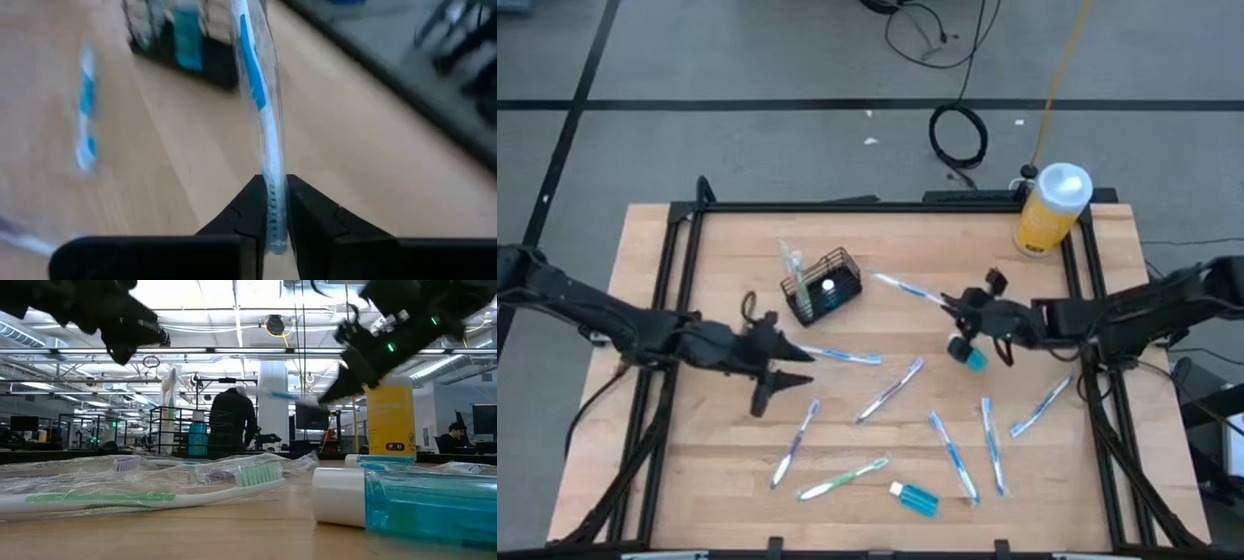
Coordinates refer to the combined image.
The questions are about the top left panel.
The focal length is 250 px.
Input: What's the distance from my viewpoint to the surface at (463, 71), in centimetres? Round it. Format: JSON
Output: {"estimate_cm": 216}
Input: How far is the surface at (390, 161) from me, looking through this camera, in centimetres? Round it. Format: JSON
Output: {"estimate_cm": 27}
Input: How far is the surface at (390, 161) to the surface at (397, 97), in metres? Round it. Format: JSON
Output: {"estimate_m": 0.12}
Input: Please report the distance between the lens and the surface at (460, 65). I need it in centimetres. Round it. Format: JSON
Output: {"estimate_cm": 222}
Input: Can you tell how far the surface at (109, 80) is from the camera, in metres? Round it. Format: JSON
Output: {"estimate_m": 0.29}
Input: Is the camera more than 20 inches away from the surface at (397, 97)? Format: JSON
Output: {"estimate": false}
